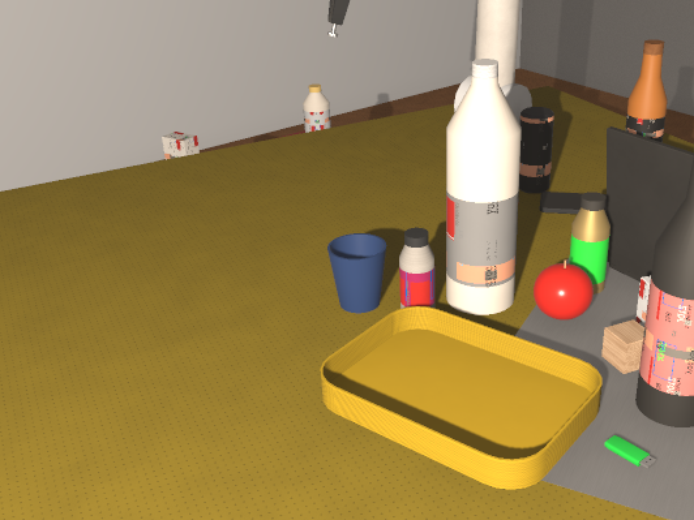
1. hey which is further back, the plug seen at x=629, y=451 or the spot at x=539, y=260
the spot at x=539, y=260
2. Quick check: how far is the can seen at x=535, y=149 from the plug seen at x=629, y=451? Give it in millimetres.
about 652 millimetres
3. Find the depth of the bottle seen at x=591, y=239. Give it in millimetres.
about 1081 millimetres
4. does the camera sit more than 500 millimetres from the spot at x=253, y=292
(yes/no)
yes
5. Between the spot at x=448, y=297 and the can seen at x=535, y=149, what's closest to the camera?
the spot at x=448, y=297
